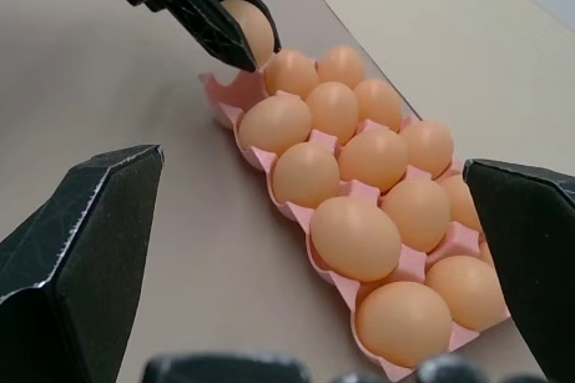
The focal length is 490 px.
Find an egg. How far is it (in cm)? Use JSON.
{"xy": [255, 28], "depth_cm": 31.2}
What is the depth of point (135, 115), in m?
0.342
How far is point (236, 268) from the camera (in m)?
0.274
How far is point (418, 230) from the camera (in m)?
0.278
